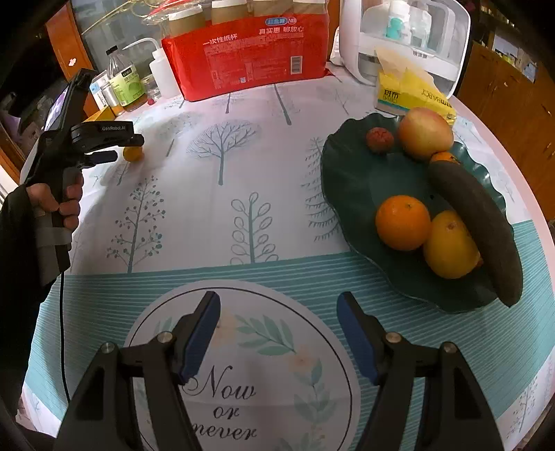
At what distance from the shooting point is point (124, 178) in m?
0.238

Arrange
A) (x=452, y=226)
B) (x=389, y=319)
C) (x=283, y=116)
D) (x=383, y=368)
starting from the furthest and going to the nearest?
(x=283, y=116)
(x=389, y=319)
(x=452, y=226)
(x=383, y=368)

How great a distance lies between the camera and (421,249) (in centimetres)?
15.1

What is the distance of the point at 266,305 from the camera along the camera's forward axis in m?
0.152

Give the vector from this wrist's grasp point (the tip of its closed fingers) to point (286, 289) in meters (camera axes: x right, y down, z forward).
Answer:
(0.005, 0.002, 0.028)

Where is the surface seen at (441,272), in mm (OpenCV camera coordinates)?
(126, 26, 126)

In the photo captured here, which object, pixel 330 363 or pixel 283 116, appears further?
pixel 283 116

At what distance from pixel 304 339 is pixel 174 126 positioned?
13.74 inches

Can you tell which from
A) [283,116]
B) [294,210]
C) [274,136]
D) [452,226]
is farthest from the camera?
[283,116]

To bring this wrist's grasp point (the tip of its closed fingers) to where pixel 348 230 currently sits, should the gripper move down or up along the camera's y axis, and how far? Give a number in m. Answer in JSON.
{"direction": "up", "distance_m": 0.042}

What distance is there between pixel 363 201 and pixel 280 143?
12.1cm

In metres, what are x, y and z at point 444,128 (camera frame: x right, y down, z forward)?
(0.176, -0.117, 0.150)

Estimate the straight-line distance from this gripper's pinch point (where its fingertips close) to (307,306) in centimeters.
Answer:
3.2

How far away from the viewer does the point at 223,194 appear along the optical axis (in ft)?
0.667

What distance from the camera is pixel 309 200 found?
0.192 metres

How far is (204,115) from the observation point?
0.286m

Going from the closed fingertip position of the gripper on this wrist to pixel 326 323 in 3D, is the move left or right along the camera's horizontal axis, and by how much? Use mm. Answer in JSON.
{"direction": "right", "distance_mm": 34}

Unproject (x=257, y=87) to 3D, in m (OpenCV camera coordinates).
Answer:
(-0.039, -0.282, 0.321)

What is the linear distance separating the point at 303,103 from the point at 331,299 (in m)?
0.285

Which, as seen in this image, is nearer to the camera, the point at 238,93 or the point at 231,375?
the point at 231,375

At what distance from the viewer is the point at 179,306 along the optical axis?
6.12 inches

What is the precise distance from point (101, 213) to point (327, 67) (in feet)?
1.751

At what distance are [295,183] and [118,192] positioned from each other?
0.785 feet

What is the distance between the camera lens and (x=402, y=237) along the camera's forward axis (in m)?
0.135

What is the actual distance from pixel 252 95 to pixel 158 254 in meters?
0.298

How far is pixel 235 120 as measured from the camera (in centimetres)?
26.7

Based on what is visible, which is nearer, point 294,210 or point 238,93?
point 294,210
